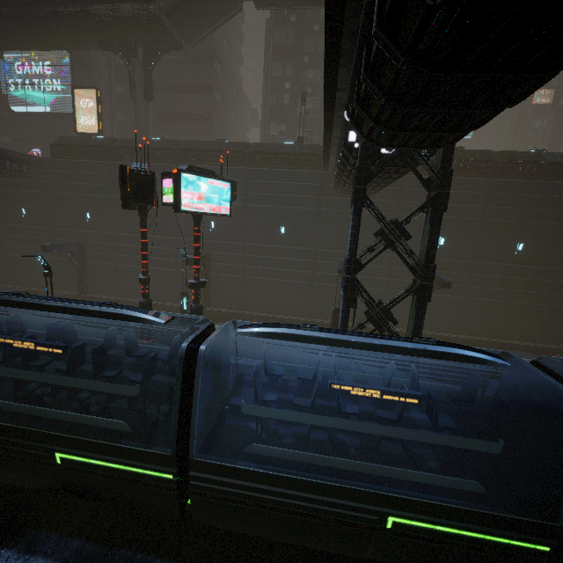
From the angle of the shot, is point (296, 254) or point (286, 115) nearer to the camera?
point (296, 254)

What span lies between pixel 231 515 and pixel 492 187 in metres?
24.6

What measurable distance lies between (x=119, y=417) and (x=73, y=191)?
952 inches

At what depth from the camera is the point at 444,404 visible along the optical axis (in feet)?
24.9

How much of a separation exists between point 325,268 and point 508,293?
546 inches

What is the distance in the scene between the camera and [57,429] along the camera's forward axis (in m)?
7.24

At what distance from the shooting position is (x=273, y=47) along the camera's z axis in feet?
96.4

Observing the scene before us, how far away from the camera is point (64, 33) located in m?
25.4

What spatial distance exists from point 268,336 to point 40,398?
7068 millimetres

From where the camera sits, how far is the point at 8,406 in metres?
7.48

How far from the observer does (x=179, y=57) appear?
108ft

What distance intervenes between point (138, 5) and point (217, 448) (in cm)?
3129

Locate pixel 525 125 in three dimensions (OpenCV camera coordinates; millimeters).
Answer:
(50432, -32259, 58156)

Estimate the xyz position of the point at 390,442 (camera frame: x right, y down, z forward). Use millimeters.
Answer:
(3323, 4937, 8609)

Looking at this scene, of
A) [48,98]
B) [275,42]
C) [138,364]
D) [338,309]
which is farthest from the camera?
[48,98]

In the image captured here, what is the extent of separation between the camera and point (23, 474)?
7.73 meters

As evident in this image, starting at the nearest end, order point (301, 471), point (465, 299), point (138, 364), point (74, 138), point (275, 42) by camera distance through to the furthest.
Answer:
1. point (301, 471)
2. point (138, 364)
3. point (465, 299)
4. point (74, 138)
5. point (275, 42)

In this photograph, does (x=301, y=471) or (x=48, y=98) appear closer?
(x=301, y=471)

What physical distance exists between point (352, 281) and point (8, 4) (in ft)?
120

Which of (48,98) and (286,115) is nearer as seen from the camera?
(286,115)

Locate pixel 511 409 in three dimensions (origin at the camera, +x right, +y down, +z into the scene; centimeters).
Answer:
(488, 272, 598)

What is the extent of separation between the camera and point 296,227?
2298 centimetres

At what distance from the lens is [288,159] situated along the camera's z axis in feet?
74.0
